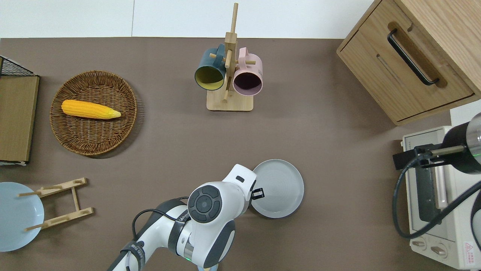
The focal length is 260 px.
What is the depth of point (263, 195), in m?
0.730
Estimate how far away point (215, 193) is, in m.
0.498
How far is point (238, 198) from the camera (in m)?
0.582
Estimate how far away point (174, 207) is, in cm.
56.7
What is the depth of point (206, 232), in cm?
49.7
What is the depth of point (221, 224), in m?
0.513
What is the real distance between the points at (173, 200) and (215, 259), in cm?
16.0
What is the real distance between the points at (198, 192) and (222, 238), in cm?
10.3
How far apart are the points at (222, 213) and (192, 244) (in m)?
0.089
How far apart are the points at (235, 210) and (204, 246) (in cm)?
9.3
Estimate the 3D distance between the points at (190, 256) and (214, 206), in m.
0.123
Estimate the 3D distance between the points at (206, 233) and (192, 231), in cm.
2.9
